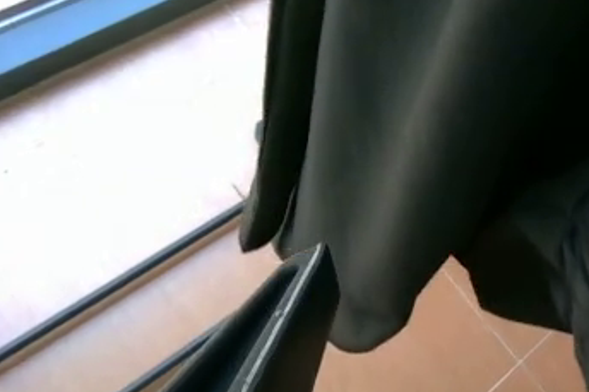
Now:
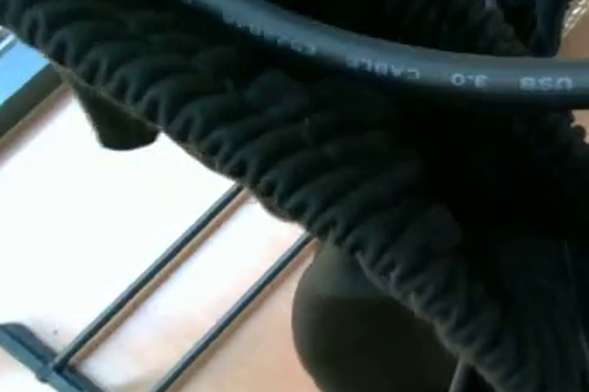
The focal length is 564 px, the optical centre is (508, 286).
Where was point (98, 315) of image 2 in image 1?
out of view
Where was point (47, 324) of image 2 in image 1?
out of view
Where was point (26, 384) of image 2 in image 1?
out of view
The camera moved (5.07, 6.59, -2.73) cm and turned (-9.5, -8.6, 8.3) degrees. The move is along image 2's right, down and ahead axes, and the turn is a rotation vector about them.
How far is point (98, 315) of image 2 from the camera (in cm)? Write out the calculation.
Match in image 1: out of view, so can't triangulate
Depth ~ 125.6 cm
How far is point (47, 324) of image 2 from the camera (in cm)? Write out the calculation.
Match in image 1: out of view, so can't triangulate
Depth ~ 123.5 cm
